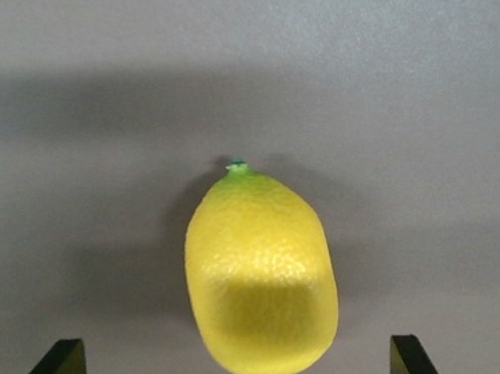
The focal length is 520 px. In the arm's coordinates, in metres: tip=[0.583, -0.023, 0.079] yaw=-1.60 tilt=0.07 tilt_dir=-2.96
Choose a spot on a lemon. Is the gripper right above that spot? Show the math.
Lemon: at (260, 275)
Where the gripper would land: (241, 305)
Gap right in the image: about 0.007 m
Gap up in the image: about 0.011 m
Image right, in the arm's axes = (cos(yaw), sin(yaw)) = (cos(-1.60), sin(-1.60)) = (-0.029, -1.000)
Image up, in the arm's axes = (-sin(yaw), cos(yaw)) = (1.000, -0.029)
Move = gap right * image right + gap up * image up = 0.007 * (-0.029, -1.000) + 0.011 * (1.000, -0.029) = (0.011, -0.007) m
Target = tip + move = (0.583, -0.023) + (0.011, -0.007) = (0.594, -0.030) m
Length of the move = sqrt(0.011^2 + (-0.007)^2) = 0.013 m
Lined up (within 0.02 m)? 0.013 < 0.02, so yes
